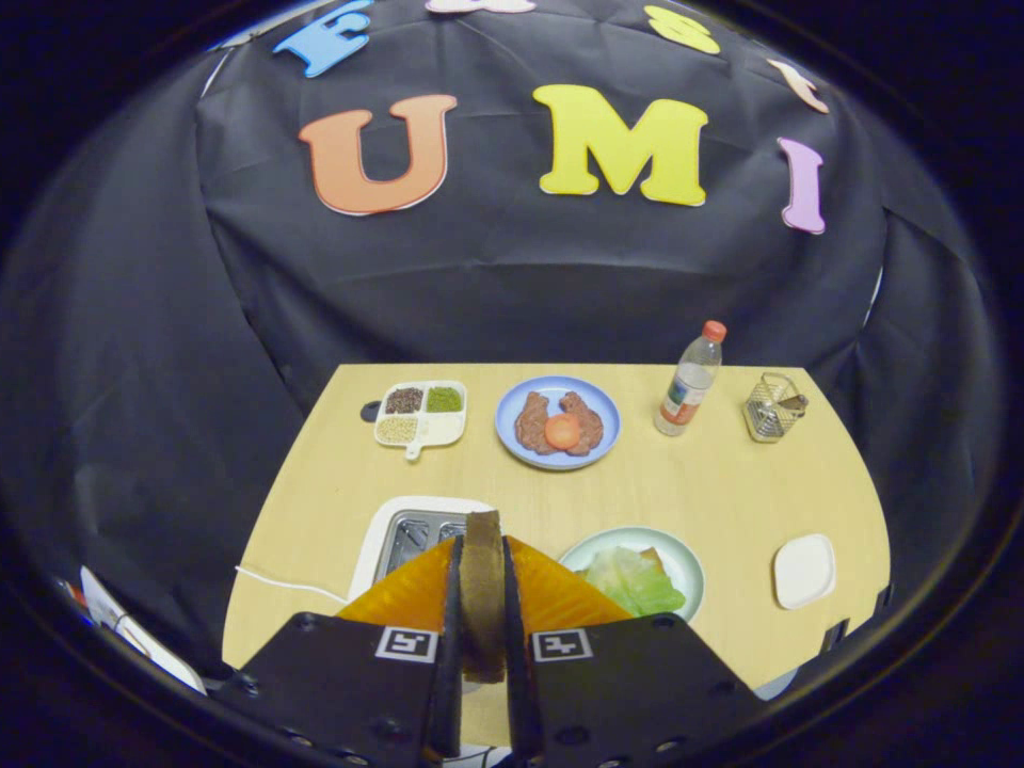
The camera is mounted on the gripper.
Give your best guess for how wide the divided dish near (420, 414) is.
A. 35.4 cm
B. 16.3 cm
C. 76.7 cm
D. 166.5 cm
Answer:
B
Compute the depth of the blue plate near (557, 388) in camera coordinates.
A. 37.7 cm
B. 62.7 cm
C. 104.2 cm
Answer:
B
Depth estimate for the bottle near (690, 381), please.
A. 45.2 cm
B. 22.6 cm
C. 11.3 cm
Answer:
A
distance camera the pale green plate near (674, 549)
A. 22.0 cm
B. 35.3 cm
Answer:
B
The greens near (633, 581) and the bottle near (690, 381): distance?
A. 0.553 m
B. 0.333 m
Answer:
B
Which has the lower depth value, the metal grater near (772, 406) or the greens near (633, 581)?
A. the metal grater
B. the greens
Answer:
B
